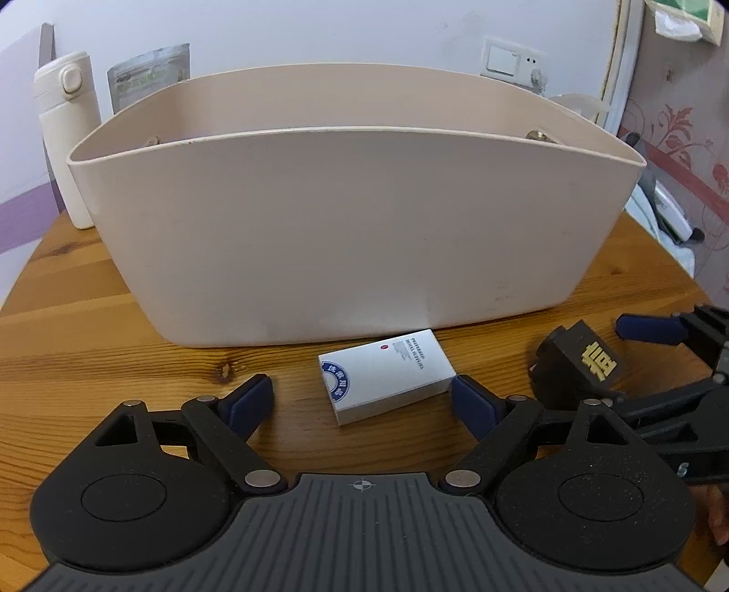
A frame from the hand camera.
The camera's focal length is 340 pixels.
The distance from the camera to the foil pouch near (148, 77) is 0.25 m.
The camera depth at the blue round emblem near (340, 382) is 0.15 m.
Looking through the camera, the large beige plastic bin near (356, 227) is about 0.12 m away.
Comparing how far pixel (397, 103) and pixel (105, 181) are from the camera, the farther is pixel (397, 103).
The estimated depth of pixel (236, 245) from the camera is 0.11 m.
Taking depth into account, pixel (105, 181) and the large beige plastic bin near (356, 227) are 0.09 m apart.
